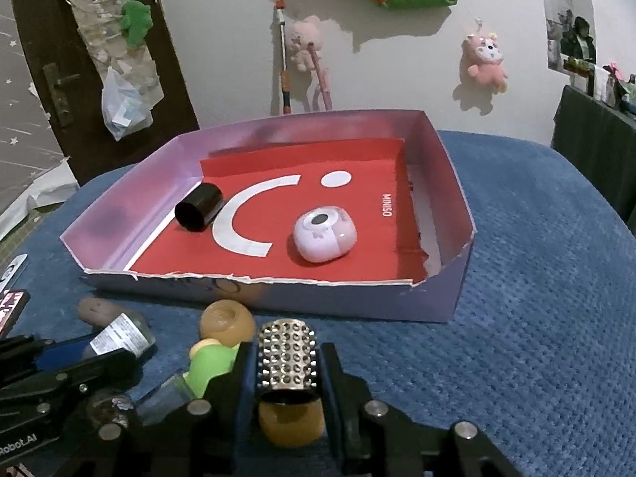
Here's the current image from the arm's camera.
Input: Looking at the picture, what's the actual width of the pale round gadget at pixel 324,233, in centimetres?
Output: about 4.5 centimetres
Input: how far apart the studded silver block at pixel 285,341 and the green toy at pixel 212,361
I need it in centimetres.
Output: about 4.9 centimetres
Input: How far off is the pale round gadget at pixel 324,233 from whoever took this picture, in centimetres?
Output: about 20.7 centimetres
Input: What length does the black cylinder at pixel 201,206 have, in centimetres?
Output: about 5.4 centimetres
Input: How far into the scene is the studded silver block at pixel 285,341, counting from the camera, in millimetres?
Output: about 114 millimetres
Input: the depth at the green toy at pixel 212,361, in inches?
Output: about 5.6 inches
